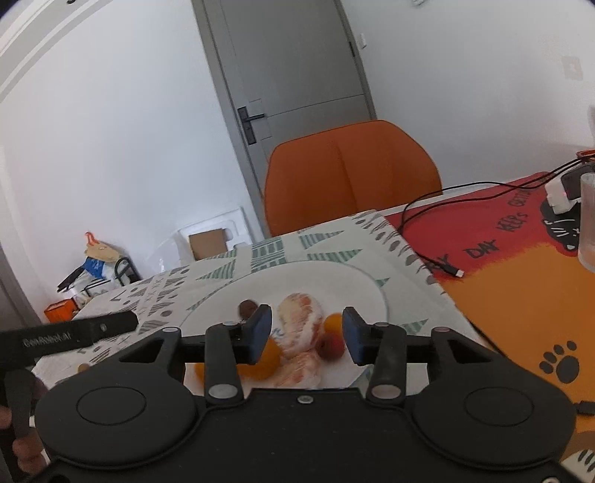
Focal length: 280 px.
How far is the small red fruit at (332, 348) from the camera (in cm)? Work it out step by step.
Real size ~ 2.3 cm
Endpoints: (318, 340), (343, 354)
Size in pixels = sqrt((343 - 318)**2 + (354 - 340)**2) = 29 px
Distance = focal length * real size / size in pixels = 280 * 2.3 / 29 = 22.2 cm
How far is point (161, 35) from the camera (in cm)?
118.6
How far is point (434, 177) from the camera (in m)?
0.662
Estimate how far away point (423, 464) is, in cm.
3.4
